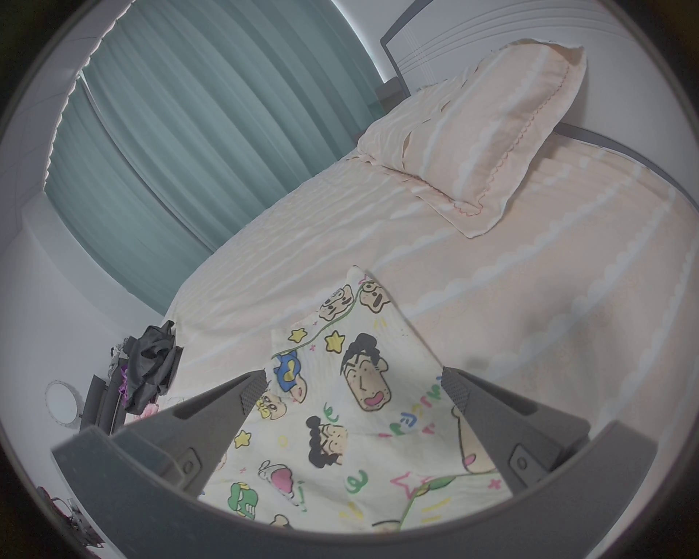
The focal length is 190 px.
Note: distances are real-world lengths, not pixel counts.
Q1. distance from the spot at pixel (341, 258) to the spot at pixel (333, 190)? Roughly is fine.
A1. ~35 cm.

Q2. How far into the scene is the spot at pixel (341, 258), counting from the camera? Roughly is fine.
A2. ~27 cm.

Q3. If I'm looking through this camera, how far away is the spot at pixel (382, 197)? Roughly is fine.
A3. ~33 cm.

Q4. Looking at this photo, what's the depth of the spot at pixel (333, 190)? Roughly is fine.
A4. ~53 cm.

